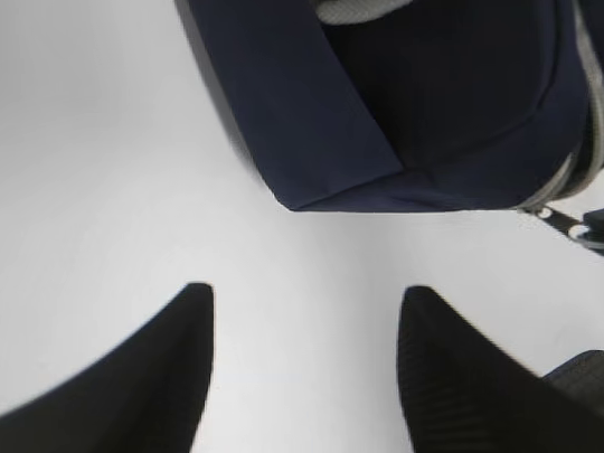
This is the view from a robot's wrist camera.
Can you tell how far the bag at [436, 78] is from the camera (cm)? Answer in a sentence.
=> The distance from the camera to the bag at [436, 78] is 18.9 cm.
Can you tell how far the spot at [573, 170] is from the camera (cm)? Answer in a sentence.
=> The distance from the camera to the spot at [573, 170] is 21.4 cm.
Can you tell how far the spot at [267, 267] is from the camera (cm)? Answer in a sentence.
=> The distance from the camera to the spot at [267, 267] is 36.5 cm.
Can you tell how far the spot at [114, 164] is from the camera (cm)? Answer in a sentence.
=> The distance from the camera to the spot at [114, 164] is 32.7 cm.
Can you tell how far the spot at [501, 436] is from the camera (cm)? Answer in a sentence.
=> The distance from the camera to the spot at [501, 436] is 7.0 cm.
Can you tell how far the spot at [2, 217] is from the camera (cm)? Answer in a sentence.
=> The distance from the camera to the spot at [2, 217] is 30.9 cm.
